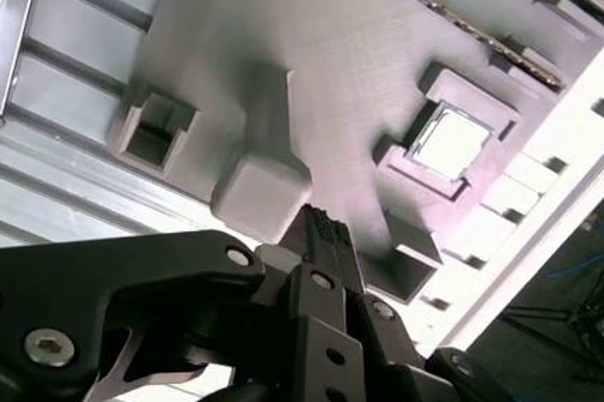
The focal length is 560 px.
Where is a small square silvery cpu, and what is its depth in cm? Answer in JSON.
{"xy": [450, 141], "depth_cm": 31.4}
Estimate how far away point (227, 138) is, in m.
0.327
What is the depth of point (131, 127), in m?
0.281
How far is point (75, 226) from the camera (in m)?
0.364
